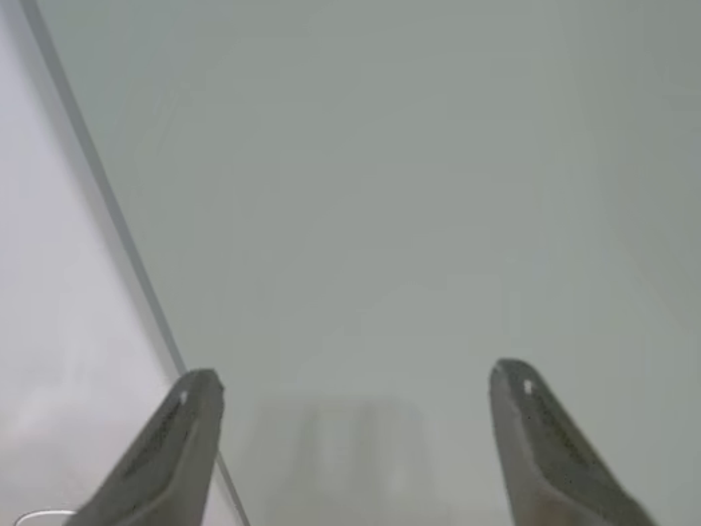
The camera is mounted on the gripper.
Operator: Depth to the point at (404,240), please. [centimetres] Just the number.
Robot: 24.1
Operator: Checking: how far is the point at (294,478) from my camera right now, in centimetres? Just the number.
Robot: 35.3
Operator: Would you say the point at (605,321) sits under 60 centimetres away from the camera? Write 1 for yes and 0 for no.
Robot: 1
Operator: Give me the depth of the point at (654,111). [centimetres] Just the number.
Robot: 20.2
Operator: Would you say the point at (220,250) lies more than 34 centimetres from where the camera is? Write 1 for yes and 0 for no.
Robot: 0
